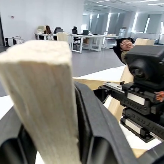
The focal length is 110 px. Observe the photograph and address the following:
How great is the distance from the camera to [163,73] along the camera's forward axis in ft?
0.517

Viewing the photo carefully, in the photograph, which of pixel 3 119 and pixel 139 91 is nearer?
pixel 3 119

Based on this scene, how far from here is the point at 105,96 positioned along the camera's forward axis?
20.5cm

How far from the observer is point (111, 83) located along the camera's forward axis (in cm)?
21.6

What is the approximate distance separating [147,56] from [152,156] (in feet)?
0.376

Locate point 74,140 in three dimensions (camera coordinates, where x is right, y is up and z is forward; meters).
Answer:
(-0.004, -0.032, 0.063)

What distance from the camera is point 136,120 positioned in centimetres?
17.7

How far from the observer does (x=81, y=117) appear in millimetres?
61

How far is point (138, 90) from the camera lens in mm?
174

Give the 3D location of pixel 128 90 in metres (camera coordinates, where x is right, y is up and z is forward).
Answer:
(0.068, -0.012, 0.183)

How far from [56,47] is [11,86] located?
0.031 metres

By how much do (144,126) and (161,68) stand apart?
0.078 meters

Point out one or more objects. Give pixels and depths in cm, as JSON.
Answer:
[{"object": "leg", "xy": [42, 98], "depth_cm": 5.2}]

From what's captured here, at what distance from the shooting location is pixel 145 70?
162mm

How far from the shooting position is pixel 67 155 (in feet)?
0.222

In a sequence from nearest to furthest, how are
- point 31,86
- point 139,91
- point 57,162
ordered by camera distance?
1. point 31,86
2. point 57,162
3. point 139,91

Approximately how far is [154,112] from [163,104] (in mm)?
15

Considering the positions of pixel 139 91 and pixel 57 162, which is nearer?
pixel 57 162
